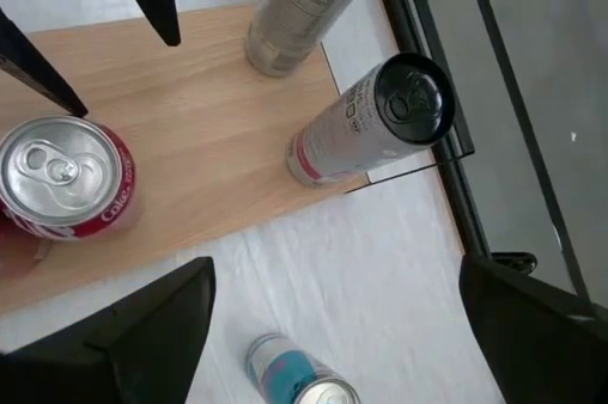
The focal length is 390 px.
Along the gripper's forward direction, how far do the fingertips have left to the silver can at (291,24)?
21.2 centimeters
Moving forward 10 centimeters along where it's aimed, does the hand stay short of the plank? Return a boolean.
True
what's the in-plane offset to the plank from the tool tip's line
Left: 9.2 centimeters / up: 1.7 centimeters
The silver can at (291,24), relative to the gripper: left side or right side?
Left
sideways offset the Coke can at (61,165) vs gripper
Left: 12.6 centimeters
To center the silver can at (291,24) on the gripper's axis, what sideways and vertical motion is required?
Left: 1.7 centimeters / up: 8.7 centimeters
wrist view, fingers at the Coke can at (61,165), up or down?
Up
